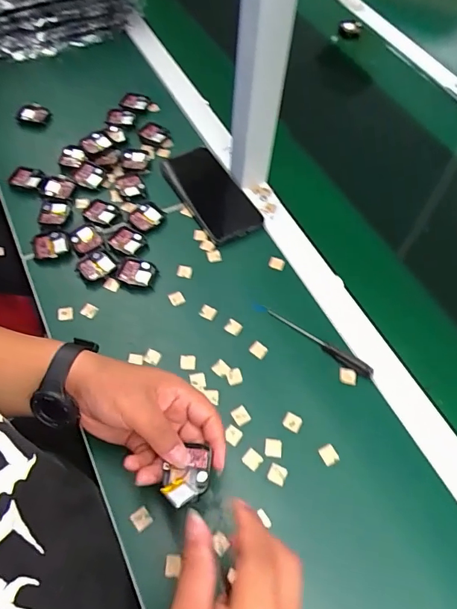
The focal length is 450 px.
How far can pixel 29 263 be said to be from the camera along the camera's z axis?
1.841ft

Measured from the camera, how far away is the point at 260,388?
19.25 inches

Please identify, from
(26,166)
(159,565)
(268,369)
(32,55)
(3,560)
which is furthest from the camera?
(32,55)

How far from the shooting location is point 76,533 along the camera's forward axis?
1.177ft

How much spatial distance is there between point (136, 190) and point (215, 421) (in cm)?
36.3

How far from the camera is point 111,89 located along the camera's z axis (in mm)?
744

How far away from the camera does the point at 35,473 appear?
0.343 meters

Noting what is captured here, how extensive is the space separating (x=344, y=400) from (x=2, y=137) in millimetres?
612

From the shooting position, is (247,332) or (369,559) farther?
(247,332)

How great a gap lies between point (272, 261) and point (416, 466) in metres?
0.280

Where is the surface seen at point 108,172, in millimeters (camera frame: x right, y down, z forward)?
(-169, -186, 637)

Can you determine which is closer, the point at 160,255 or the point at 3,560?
the point at 3,560

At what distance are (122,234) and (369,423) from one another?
14.53 inches

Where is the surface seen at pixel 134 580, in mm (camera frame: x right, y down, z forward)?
(-82, 239, 392)

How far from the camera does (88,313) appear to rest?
525 mm

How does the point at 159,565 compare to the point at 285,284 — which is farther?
the point at 285,284

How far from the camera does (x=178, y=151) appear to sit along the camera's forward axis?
685 millimetres

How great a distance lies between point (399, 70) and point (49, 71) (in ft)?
2.037

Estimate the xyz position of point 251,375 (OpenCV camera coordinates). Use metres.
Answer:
(0.025, 0.077, 0.496)

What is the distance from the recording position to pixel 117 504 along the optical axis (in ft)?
1.382

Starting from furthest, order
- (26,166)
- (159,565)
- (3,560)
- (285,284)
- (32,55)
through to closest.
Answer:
(32,55) > (26,166) > (285,284) > (159,565) > (3,560)

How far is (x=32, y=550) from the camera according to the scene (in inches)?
12.32

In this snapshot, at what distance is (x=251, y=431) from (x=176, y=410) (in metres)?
0.104
